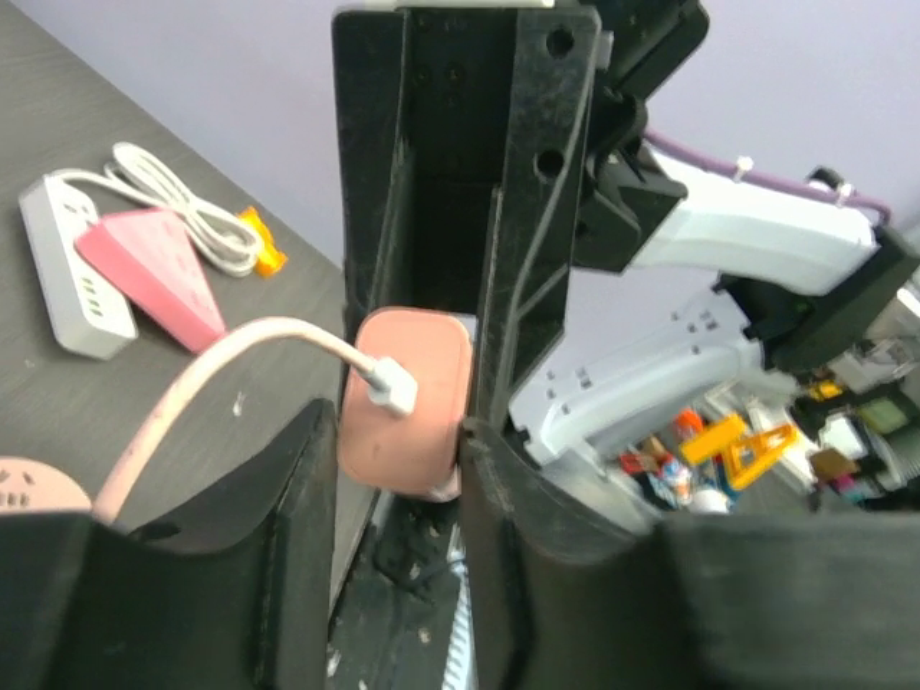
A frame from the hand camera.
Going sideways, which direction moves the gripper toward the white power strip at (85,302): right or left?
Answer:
Left.
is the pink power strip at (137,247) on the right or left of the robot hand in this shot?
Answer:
Left.
